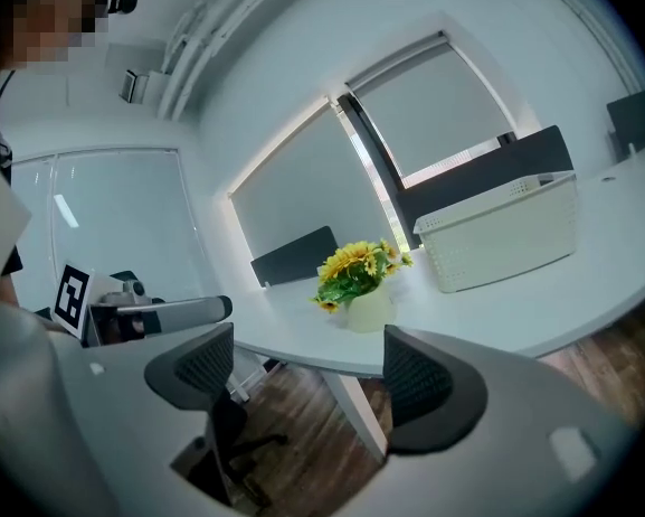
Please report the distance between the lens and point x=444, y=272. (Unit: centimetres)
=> around 29 centimetres
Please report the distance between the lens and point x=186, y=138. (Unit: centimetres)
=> around 118 centimetres
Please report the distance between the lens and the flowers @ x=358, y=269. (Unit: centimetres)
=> around 31 centimetres
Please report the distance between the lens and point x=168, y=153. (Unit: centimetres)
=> around 105 centimetres
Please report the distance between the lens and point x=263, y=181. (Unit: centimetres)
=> around 119 centimetres
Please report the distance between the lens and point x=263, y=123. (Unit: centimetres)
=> around 89 centimetres
